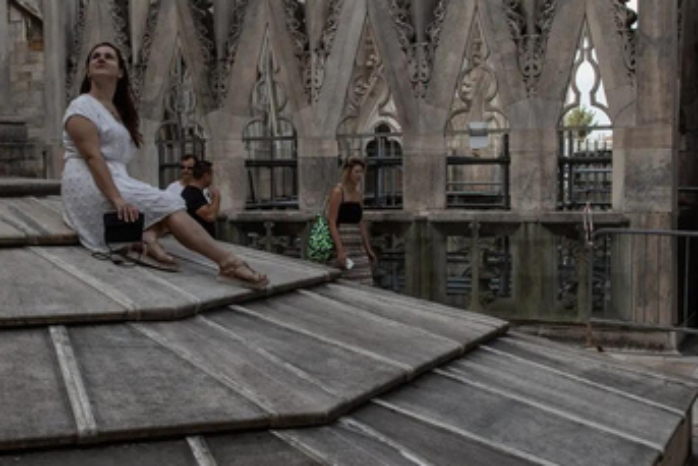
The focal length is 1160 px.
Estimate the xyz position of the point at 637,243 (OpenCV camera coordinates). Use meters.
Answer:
(2.39, 0.09, 9.90)

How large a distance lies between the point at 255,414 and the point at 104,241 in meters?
1.60

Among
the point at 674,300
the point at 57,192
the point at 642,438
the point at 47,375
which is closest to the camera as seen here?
the point at 47,375

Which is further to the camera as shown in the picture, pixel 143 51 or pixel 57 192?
pixel 143 51

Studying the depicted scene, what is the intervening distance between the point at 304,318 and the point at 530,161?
5682 mm

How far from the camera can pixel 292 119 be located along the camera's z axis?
11.7m

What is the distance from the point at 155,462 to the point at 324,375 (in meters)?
0.97

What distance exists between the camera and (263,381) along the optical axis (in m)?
4.17

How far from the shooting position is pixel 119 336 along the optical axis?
434 cm

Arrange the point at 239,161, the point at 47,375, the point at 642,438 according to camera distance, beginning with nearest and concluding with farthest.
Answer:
the point at 47,375 < the point at 642,438 < the point at 239,161

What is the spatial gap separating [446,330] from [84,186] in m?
1.93

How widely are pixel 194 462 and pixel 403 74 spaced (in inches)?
309

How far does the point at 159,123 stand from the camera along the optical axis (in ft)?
41.3

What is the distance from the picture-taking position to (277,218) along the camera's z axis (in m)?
11.6

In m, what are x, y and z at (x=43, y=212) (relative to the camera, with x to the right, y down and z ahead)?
(-1.48, -0.10, 5.53)

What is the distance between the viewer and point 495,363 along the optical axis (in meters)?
5.60

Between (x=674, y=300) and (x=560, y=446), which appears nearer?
(x=560, y=446)

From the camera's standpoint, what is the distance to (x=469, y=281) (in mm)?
10763

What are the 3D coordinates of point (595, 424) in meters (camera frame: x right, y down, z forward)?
(1.03, 0.80, 4.95)

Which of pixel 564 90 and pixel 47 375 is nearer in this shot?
pixel 47 375

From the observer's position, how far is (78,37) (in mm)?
13096

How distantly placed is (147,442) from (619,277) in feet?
22.7

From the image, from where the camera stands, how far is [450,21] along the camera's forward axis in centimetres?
1086
